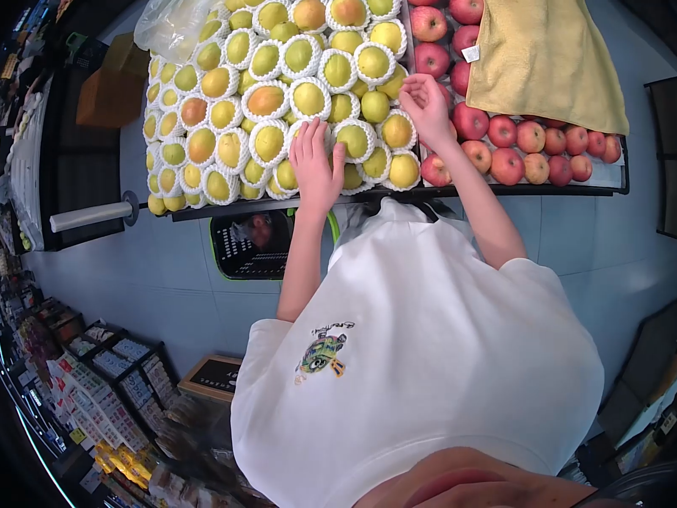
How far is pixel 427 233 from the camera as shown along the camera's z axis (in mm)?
400

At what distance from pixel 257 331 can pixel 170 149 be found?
0.464 metres

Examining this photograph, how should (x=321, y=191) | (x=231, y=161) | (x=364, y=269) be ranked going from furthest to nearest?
(x=231, y=161) > (x=321, y=191) > (x=364, y=269)

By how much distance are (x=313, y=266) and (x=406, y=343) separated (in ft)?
0.824

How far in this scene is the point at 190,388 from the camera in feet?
4.795

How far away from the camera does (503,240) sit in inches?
14.63

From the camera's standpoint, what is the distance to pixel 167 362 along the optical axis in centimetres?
199.3

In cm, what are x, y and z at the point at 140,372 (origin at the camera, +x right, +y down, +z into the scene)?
(-178.6, 109.5, 166.2)

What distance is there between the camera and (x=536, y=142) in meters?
0.428

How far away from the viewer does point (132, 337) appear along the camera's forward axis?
2.084 meters

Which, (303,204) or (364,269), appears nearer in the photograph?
(364,269)

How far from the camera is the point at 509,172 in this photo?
0.445 meters

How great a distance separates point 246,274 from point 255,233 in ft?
0.925

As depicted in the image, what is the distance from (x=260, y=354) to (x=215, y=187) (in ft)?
1.264

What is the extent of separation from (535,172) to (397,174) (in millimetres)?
339

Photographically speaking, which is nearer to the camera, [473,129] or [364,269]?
[364,269]

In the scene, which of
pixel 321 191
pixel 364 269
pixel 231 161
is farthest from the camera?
pixel 231 161

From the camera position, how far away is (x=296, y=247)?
1.533 feet

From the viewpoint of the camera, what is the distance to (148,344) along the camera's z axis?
1.980 m

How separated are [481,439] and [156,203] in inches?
33.22

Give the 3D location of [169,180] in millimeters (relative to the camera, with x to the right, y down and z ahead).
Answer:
(-431, -178, 542)

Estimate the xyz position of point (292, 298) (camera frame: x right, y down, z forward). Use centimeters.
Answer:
(-8.2, 7.9, 45.5)
